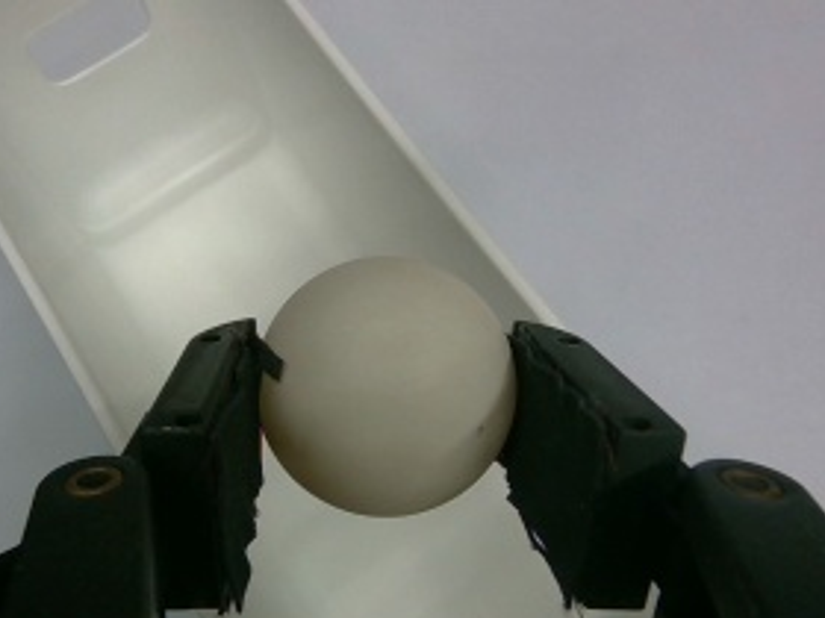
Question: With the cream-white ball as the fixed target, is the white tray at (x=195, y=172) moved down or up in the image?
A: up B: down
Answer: B

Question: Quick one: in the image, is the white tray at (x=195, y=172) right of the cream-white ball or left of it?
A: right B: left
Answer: B

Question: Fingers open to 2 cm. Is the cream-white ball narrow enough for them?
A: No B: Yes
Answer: A

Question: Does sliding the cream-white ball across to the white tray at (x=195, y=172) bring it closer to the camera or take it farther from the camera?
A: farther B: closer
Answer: A

